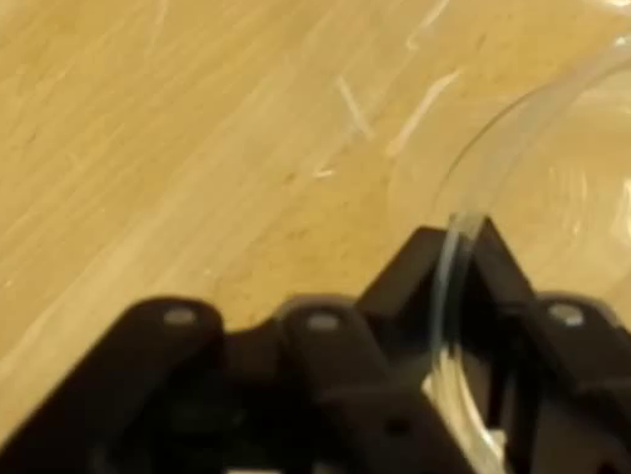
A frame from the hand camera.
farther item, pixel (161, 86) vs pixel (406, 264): pixel (161, 86)
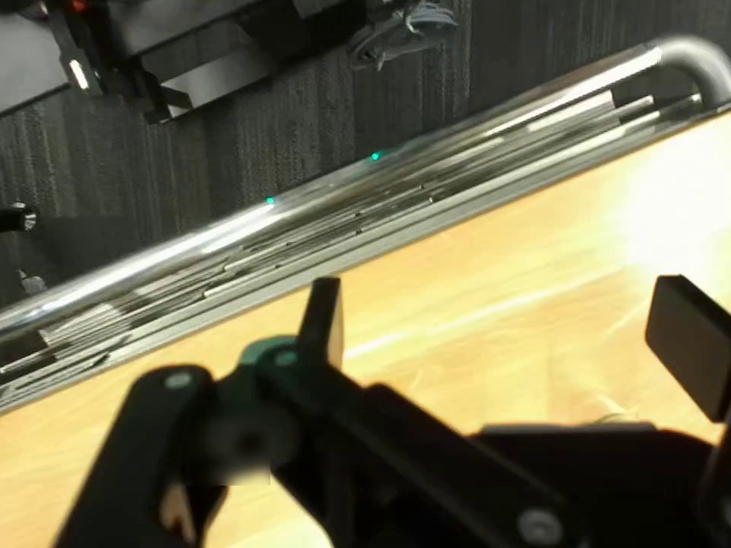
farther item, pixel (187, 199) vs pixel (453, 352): pixel (187, 199)
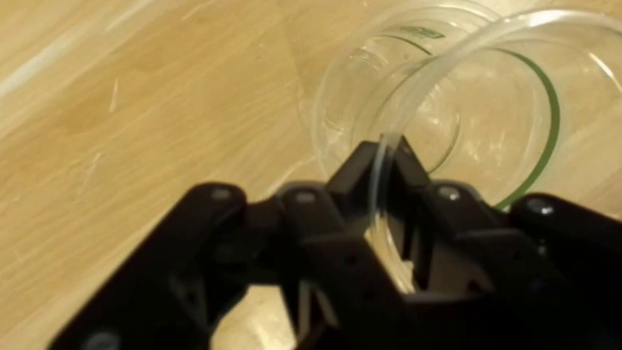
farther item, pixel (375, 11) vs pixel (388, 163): pixel (375, 11)
